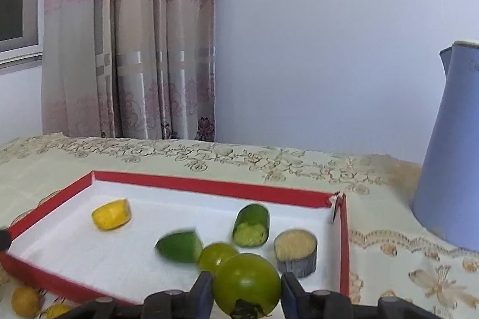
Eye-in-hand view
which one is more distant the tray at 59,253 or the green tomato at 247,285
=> the tray
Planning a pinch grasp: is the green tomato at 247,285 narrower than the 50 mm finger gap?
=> Yes
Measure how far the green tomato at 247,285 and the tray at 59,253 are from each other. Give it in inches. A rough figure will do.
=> Looks like 10 in.
